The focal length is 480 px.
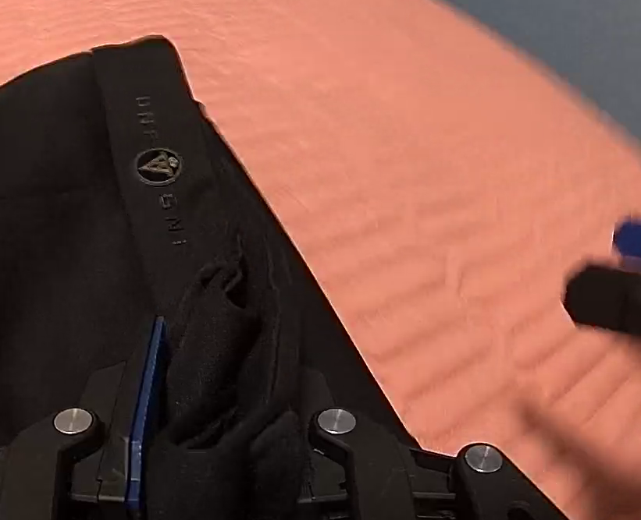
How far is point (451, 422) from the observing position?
0.641ft

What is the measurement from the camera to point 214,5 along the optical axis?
402 millimetres

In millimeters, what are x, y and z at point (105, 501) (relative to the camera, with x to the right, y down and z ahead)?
(-30, 38, 61)

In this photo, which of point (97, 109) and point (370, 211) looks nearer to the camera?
point (97, 109)

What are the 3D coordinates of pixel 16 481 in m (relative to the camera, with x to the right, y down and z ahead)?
(-0.043, 0.035, 0.057)

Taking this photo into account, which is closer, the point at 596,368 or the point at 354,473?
the point at 354,473

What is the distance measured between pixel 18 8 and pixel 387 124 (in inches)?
14.33

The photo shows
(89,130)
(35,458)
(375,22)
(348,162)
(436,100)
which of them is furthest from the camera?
(375,22)

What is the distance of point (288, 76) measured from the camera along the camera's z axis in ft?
1.114

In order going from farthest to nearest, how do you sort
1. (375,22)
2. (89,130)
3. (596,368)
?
(375,22) → (596,368) → (89,130)

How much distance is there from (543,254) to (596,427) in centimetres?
11.1

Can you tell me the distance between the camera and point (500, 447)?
192 millimetres

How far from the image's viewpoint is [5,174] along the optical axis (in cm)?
16.9

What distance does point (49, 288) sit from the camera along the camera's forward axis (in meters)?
0.151

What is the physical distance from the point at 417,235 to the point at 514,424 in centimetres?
11.4

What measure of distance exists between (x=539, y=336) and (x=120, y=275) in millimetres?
205

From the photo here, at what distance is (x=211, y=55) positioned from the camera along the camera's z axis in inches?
13.34

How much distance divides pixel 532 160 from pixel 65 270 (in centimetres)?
32.5

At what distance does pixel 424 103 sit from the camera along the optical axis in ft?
1.165

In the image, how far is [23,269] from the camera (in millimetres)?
152

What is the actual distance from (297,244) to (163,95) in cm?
9.7

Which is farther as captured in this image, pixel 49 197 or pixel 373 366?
pixel 373 366

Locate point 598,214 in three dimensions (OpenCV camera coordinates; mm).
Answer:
(212, -27, 320)
